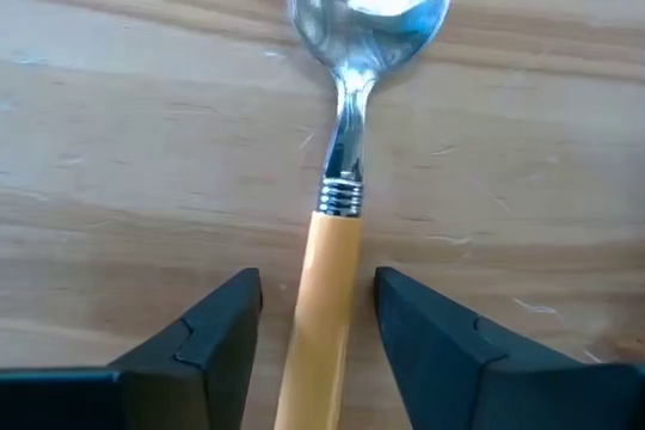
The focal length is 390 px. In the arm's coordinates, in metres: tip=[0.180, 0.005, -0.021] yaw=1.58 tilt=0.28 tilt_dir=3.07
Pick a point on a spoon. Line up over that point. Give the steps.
Spoon: at (339, 190)
Going straight down, the gripper lands at: (318, 282)
Offset right in the picture ≈ 0.004 m
Offset up in the picture ≈ 0.026 m
Picture right, in the arm's axes = (cos(yaw), sin(yaw)) = (cos(1.58), sin(1.58)) = (-0.009, 1.000)
Picture up, in the arm's axes = (-sin(yaw), cos(yaw)) = (-1.000, -0.009)
Move = offset right × picture right + offset up × picture up = 0.004 × (-0.009, 1.000) + 0.026 × (-1.000, -0.009) = (-0.026, 0.004) m
Target = tip + move = (0.180, 0.005) + (-0.026, 0.004) = (0.154, 0.009) m
Length of the move = √((-0.026)² + 0.004²) = 0.026 m
Already lined up (within 0.02 m)? 0.026 ≥ 0.02, so no
